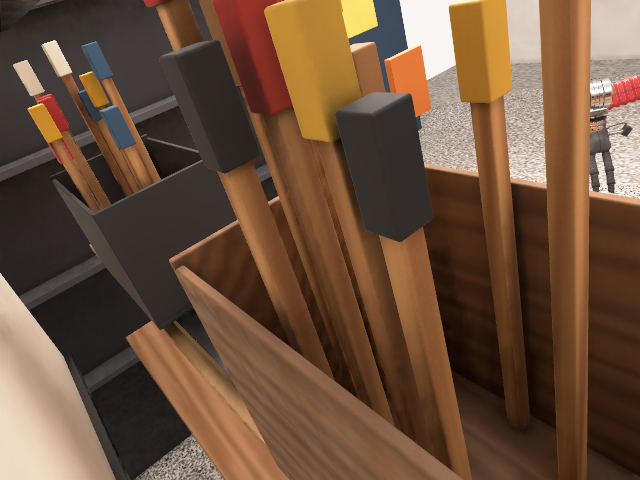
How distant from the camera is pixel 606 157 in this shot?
123.2cm

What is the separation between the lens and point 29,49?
1434 mm

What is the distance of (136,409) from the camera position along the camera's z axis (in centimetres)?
195.4

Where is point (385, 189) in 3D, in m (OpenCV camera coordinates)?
(0.027, -0.021, 0.196)

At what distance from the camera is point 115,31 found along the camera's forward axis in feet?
5.12

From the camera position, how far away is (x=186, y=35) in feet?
0.94

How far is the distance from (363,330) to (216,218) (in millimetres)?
517

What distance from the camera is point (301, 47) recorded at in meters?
0.19

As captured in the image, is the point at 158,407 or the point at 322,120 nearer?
the point at 322,120

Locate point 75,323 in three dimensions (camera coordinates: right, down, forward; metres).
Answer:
(-0.893, 0.305, 1.720)

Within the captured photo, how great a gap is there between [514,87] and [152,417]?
465.2 centimetres

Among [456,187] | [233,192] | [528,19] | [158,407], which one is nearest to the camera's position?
[233,192]

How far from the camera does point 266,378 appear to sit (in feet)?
1.04

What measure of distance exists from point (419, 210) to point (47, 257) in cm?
170.7

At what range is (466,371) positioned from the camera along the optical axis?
52.3 cm

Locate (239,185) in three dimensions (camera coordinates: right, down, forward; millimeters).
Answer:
(-43, -29, 250)

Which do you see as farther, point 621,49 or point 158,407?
point 621,49

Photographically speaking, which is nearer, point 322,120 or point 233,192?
point 322,120

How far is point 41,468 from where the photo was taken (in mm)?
574

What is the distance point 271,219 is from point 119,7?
1617 mm

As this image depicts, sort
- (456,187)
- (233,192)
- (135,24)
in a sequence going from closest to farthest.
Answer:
(233,192) < (456,187) < (135,24)

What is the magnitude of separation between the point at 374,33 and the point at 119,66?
2928 mm

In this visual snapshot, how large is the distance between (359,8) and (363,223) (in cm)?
203.0
